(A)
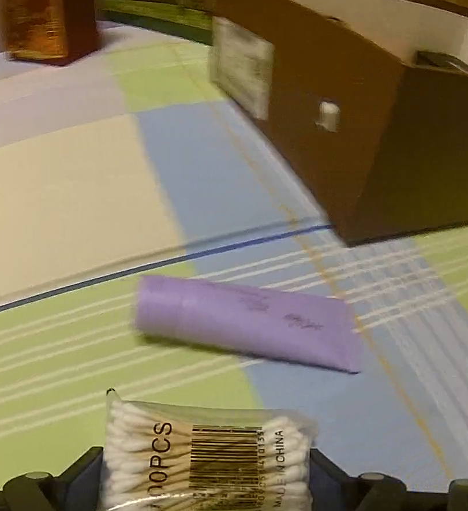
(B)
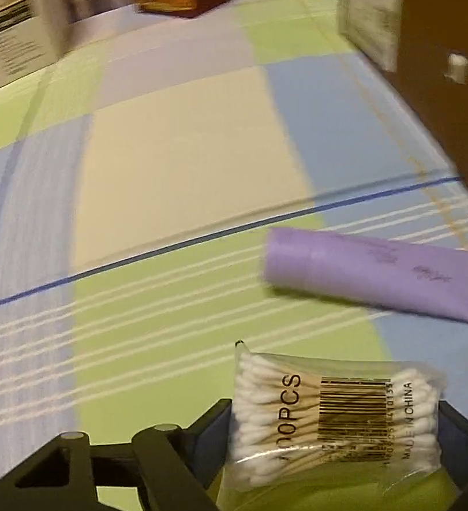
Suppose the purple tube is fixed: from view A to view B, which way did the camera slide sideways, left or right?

left

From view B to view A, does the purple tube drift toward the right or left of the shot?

left

